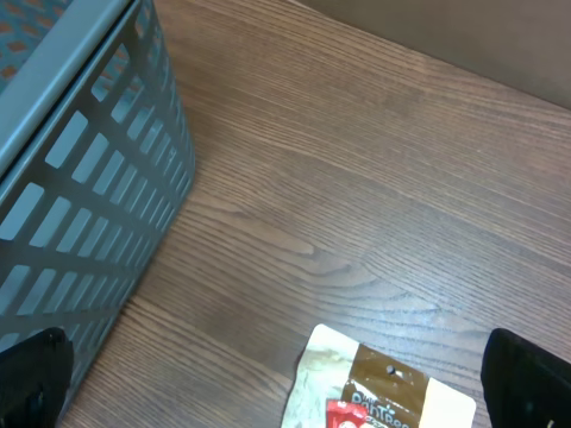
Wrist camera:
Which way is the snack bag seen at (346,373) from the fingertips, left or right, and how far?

Right by 6.7 centimeters

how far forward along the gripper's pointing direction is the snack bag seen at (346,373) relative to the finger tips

17.7 centimeters

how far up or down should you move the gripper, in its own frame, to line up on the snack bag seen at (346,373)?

Down by 20.8 centimeters

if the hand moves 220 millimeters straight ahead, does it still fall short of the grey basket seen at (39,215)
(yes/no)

No

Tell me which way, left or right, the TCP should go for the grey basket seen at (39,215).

Left

